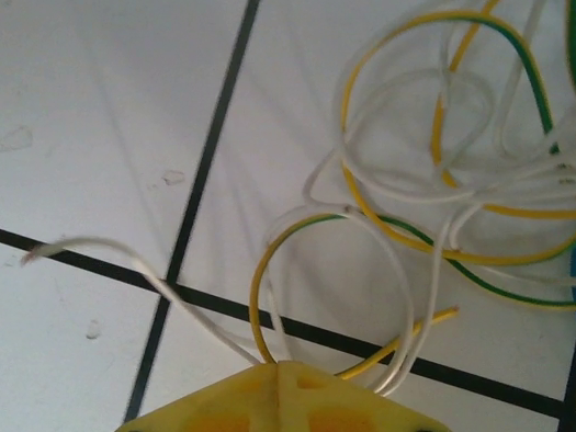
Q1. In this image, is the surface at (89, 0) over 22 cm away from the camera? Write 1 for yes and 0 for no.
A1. 0

